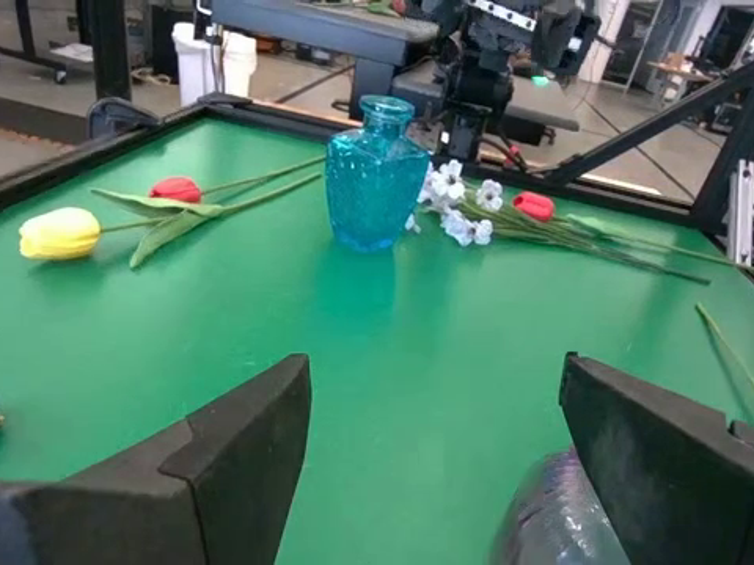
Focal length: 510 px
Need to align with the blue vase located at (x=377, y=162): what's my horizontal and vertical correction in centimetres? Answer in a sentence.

To line the gripper up with the blue vase located at (x=377, y=162), it should move 2.7 centimeters left and 1.0 centimeters up.

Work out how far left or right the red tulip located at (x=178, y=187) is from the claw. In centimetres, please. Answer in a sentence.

With respect to the gripper tips, the lateral displacement of the red tulip located at (x=178, y=187) is 20.2 centimeters left.

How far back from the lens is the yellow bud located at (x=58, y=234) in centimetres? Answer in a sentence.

From the lens, the yellow bud located at (x=58, y=234) is about 34.2 centimeters away.

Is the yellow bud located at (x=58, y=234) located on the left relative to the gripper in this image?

Yes

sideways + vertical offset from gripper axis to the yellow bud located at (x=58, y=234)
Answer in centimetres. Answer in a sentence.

To line the gripper up with the yellow bud located at (x=58, y=234) in its own frame, it should move 24.1 centimeters left and 2.8 centimeters down.

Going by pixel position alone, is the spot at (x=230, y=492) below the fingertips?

Yes.

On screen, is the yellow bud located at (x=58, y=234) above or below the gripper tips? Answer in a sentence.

In the shot, the yellow bud located at (x=58, y=234) is above the gripper tips.

